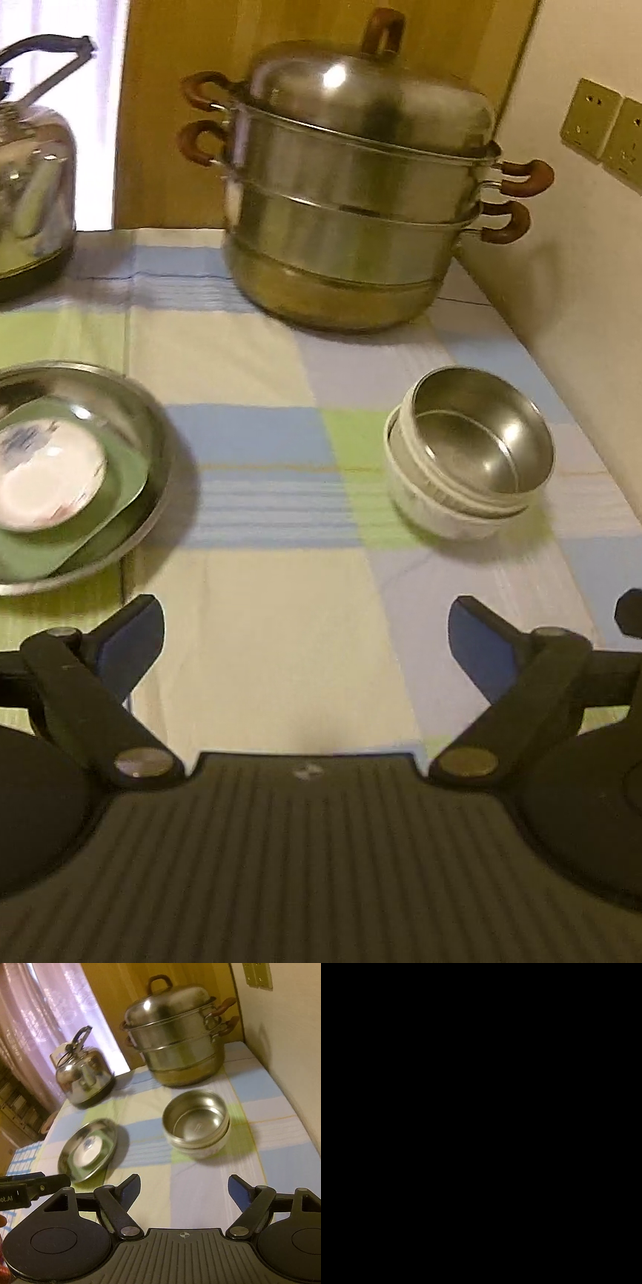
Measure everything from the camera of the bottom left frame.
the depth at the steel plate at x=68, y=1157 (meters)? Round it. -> Approx. 0.47 m
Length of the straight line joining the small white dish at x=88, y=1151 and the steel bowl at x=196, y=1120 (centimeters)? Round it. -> Approx. 32 cm
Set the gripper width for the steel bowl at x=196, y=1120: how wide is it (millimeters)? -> Approx. 117 mm
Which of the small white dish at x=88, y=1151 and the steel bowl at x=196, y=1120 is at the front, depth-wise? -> The steel bowl
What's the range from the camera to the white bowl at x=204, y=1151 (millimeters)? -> Approx. 304 mm
